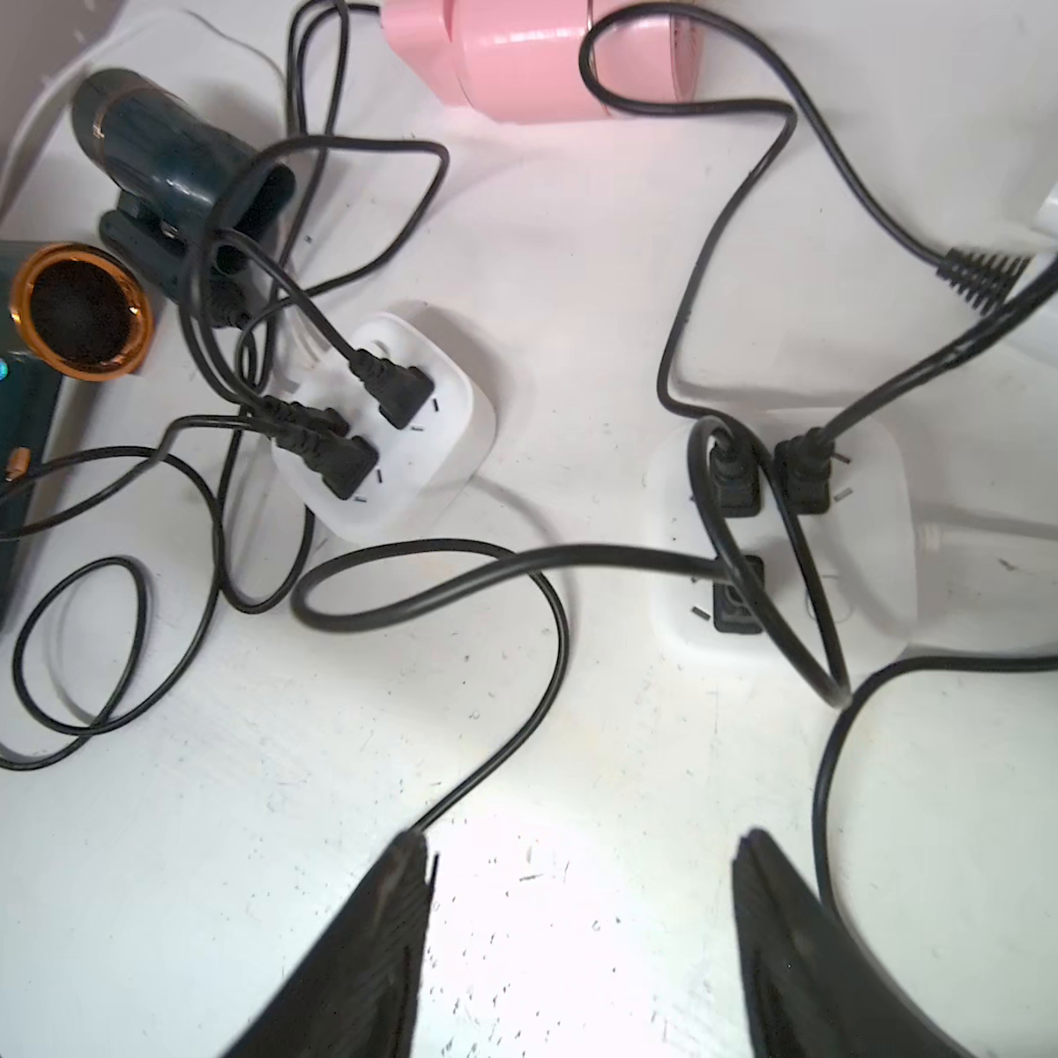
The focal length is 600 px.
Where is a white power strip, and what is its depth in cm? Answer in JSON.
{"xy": [429, 453], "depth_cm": 27.8}
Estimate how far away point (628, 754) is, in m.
0.251
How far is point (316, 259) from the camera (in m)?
0.370
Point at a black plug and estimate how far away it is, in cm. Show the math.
Position in the image: (394, 383)
Edges: (352, 355), (420, 408)
Size in the image = sqrt((420 - 352)**2 + (408 - 355)**2) = 86 px
True size ~ 3.9 cm
Distance from the camera = focal length * true size / size in the image = 600 * 3.9 / 86 = 27.2 cm
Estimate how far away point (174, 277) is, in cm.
36.1
